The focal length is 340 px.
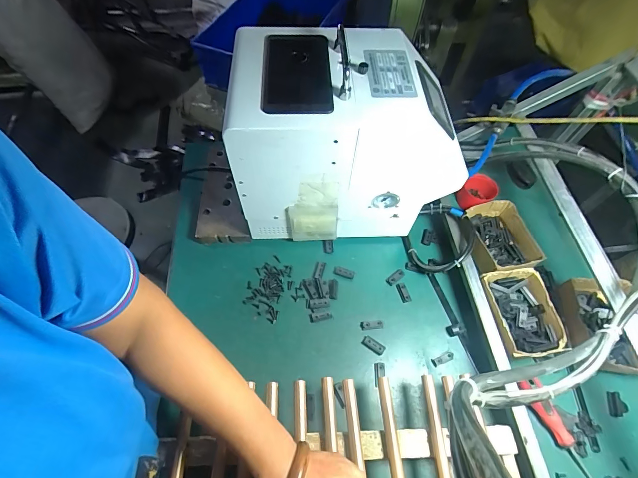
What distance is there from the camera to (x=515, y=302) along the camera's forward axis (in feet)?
1.86

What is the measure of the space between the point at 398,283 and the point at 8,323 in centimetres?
53.2

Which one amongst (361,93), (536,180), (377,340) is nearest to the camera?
(361,93)

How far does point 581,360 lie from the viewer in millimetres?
375

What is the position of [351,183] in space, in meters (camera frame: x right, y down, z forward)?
(0.050, -0.084, 0.510)

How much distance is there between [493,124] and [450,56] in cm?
58.8

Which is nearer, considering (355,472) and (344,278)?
(355,472)

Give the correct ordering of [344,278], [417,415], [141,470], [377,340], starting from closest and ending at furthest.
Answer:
[141,470], [417,415], [377,340], [344,278]

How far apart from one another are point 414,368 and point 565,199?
36.0 cm

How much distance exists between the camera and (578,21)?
0.94 metres

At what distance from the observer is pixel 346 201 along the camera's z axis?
548 mm

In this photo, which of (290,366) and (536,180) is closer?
(290,366)

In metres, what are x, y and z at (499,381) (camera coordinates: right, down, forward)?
(0.160, 0.126, 0.299)

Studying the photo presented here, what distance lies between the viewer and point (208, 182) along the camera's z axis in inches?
28.31

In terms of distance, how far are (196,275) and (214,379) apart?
0.30m

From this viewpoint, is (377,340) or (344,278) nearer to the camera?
(377,340)

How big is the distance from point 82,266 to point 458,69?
50.80 inches

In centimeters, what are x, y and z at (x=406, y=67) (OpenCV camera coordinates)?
(12.4, -24.3, 47.8)

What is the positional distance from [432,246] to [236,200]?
40.2cm

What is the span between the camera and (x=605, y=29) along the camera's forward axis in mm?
945

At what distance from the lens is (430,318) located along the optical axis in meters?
0.59

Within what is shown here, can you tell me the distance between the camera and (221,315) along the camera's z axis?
58.3cm

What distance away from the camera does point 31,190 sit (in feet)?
0.67
